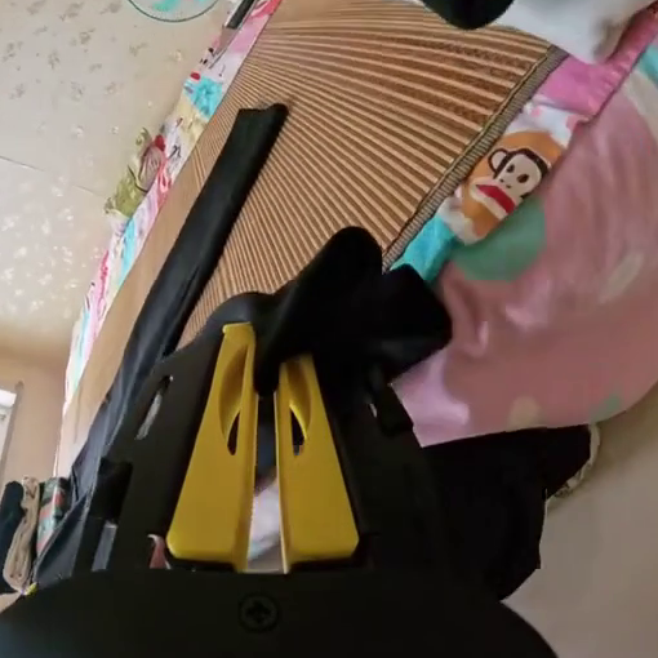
The real-world distance between the point at [385, 476] and the point at [44, 449] is approximately 7 feet.
The distance between the lens and the point at [79, 204] is 4 feet.
From where the picture was taken, the point at [47, 62] is about 3 feet away.
The z-distance from the camera to the point at [49, 410] is 5 feet.
Looking at the point at [385, 476] and the point at [496, 217], the one further back is the point at [496, 217].
